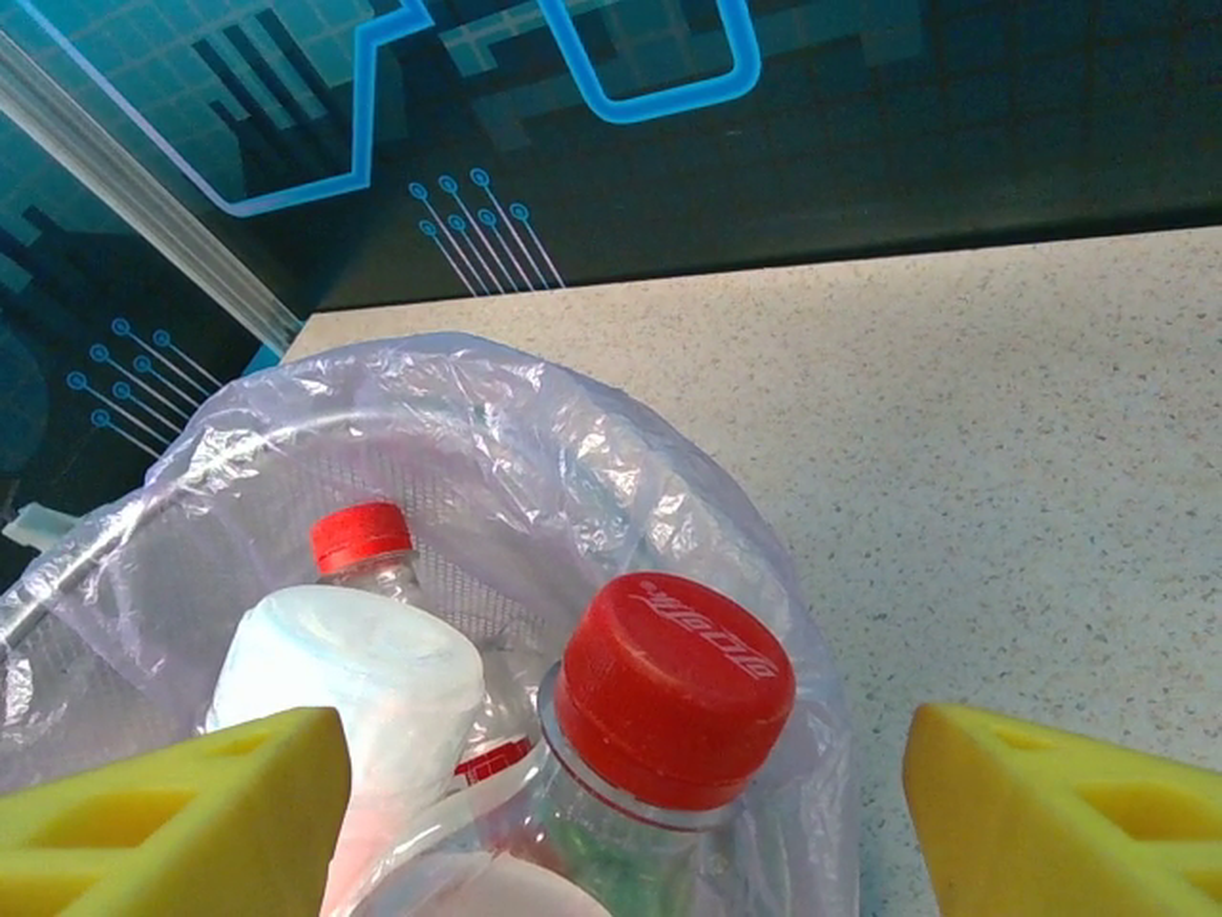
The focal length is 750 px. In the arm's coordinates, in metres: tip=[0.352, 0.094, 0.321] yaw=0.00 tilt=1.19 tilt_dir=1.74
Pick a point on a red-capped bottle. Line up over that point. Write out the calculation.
Red-capped bottle: pixel (669, 696)
Going straight down, the gripper lands at: (624, 743)
Offset right in the image ≈ 0.008 m
Offset up in the image ≈ 0.003 m
Image right, in the arm's axes = (cos(yaw), sin(yaw)) = (cos(0.00), sin(0.00)) = (1.000, 0.000)
Image up, in the arm's axes = (-sin(yaw), cos(yaw)) = (0.000, 1.000)
Move = offset right * image right + offset up * image up = 0.008 * (1.000, 0.000) + 0.003 * (0.000, 1.000) = (0.008, 0.003) m
Goal = tip + move = (0.352, 0.094) + (0.008, 0.003) = (0.360, 0.097) m
Length of the move = sqrt(0.008^2 + 0.003^2) = 0.009 m
Already lined up (within 0.02 m)? 0.009 < 0.02, so yes
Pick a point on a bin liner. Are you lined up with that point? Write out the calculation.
Bin liner: pixel (541, 486)
Going straight down, the gripper lands at: (624, 743)
Offset right in the image ≈ -0.029 m
Offset up in the image ≈ 0.068 m
Image right, in the arm's axes = (cos(yaw), sin(yaw)) = (cos(0.00), sin(0.00)) = (1.000, 0.000)
Image up, in the arm's axes = (-sin(yaw), cos(yaw)) = (0.000, 1.000)
Move = offset right * image right + offset up * image up = -0.029 * (1.000, 0.000) + 0.068 * (0.000, 1.000) = (-0.029, 0.068) m
Goal = tip + move = (0.352, 0.094) + (-0.029, 0.068) = (0.323, 0.162) m
Length of the move = sqrt((-0.029)^2 + 0.068^2) = 0.074 m
Lined up (within 0.02 m)? 0.074 >= 0.02, so no
